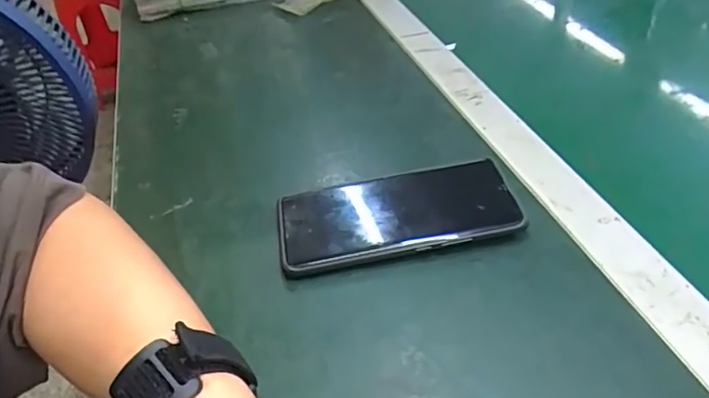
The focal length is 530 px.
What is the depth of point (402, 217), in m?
0.361
